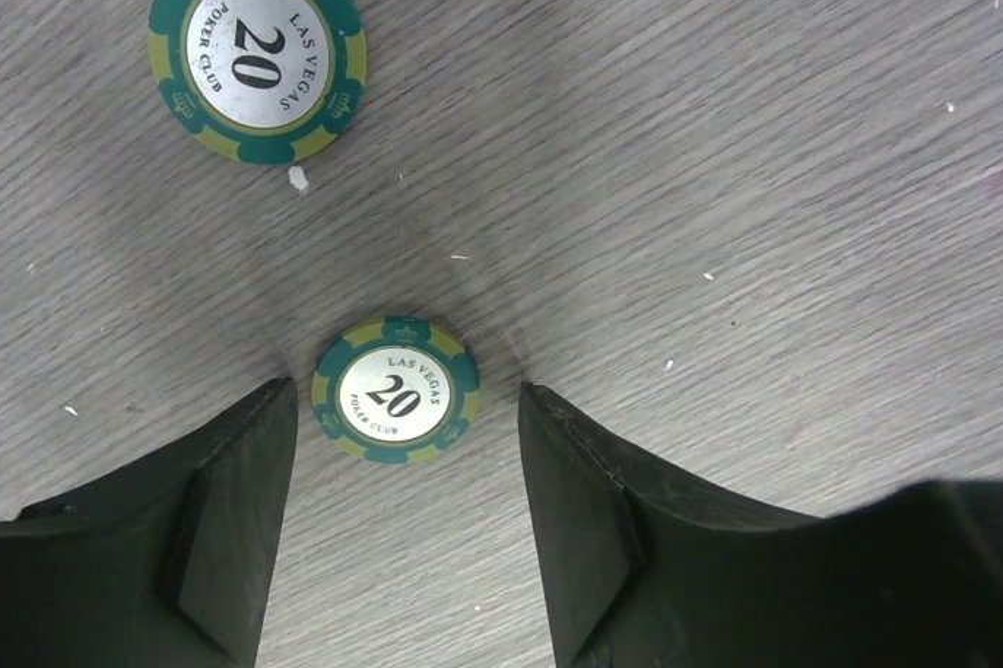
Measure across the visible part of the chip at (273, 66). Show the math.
Actual size ≈ 3.9 cm
Edges: (152, 66), (365, 66)
Size in pixels = 365 − 152 = 213 px
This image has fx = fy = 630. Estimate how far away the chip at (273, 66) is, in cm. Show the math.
Depth = focal length × actual size ÷ size in pixels = 630 × 3.9 ÷ 213 = 11.5 cm
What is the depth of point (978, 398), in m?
0.162
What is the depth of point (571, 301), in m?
0.144
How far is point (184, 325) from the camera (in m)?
0.142
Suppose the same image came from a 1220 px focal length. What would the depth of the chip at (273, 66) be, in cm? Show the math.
Depth = focal length × actual size ÷ size in pixels = 1220 × 3.9 ÷ 213 = 22.3 cm
